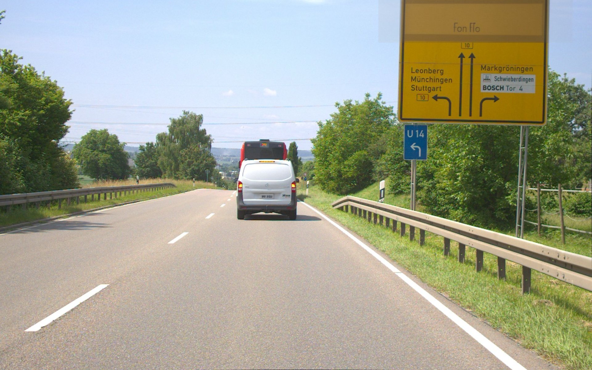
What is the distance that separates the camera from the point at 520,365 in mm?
8337

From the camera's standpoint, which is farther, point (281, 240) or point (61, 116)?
point (61, 116)

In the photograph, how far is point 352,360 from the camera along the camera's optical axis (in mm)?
8535

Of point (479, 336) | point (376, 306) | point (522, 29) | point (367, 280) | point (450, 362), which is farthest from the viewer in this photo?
point (522, 29)

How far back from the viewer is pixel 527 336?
949 centimetres

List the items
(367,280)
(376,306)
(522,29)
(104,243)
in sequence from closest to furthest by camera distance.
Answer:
(376,306), (367,280), (104,243), (522,29)

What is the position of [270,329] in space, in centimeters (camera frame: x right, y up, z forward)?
(-22, -141, 1010)

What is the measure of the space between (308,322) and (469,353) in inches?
82.3

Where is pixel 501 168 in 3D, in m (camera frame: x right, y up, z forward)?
(6.83, 0.42, 34.80)

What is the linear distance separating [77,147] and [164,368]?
46.7 metres

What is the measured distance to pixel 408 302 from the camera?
1222 centimetres

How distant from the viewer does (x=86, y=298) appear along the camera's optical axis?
1236 cm

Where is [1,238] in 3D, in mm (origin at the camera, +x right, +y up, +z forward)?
(-6365, -1236, 22942)

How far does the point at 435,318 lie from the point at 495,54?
1671 centimetres

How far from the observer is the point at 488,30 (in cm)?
2664

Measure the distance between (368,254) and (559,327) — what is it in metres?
9.54

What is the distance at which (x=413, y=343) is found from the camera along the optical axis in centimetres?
932

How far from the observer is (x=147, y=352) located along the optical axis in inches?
349

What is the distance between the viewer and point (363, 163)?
3150 inches

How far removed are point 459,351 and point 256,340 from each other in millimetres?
1816

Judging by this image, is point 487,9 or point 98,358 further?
point 487,9

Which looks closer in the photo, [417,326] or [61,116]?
[417,326]

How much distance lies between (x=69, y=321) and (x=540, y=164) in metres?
25.7
